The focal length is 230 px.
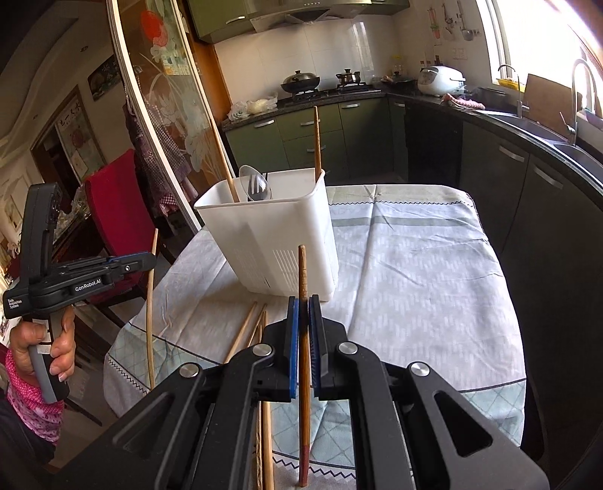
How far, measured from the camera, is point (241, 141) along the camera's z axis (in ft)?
5.236

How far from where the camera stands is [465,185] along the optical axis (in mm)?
867

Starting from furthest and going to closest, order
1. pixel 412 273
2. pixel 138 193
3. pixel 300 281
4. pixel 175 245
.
pixel 175 245
pixel 138 193
pixel 412 273
pixel 300 281

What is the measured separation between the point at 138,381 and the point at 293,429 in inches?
9.80

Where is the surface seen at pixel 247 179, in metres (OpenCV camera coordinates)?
(-0.058, -0.078, 0.250)

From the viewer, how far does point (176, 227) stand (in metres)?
2.070

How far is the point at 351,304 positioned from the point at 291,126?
5.251 ft

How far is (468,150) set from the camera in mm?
754

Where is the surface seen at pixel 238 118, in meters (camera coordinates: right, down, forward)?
(-0.501, -1.074, 1.645)

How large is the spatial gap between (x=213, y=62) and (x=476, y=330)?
2.373m

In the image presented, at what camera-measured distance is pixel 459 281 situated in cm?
25.8

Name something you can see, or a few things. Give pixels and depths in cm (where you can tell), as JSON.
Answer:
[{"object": "darker chopstick", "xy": [303, 362]}, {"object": "white holder", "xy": [279, 241], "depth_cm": 23.5}, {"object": "table", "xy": [415, 264], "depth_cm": 30.1}, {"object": "dark green cabinets", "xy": [509, 211]}]

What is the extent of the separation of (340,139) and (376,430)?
183.7 centimetres

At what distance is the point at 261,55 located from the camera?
5.034 feet

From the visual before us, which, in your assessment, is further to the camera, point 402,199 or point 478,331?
point 402,199

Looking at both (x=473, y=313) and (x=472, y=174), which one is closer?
(x=473, y=313)

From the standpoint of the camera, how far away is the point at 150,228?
3.750ft

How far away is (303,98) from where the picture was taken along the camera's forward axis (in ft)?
5.187
